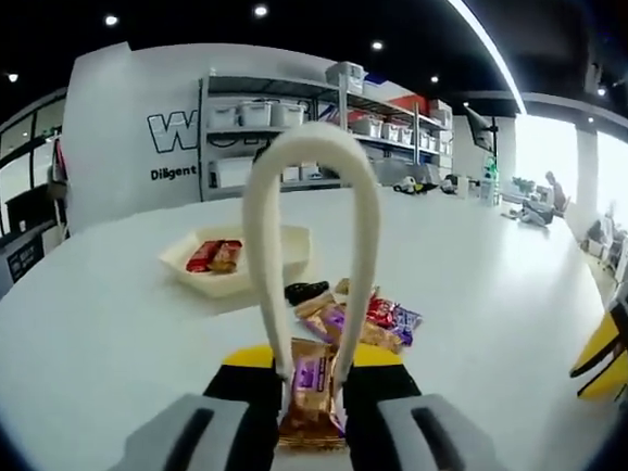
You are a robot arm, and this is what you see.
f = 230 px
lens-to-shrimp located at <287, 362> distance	not in this picture
the cream container located at <288, 253> depth from viewpoint	32 centimetres
